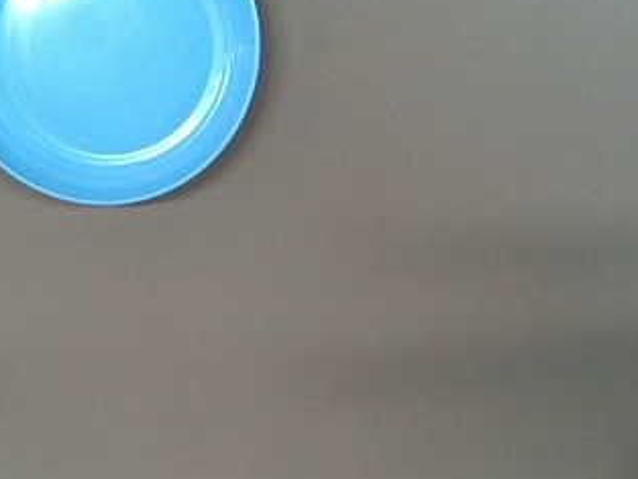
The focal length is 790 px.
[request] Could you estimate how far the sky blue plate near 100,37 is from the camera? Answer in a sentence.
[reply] It's about 49.1 cm away.
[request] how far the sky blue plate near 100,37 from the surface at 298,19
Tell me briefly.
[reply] Around 12.6 cm, point to point.
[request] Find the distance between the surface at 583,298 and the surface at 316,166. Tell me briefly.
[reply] Just about 20.9 cm.
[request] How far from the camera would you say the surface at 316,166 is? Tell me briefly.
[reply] Estimated at 53.0 cm.
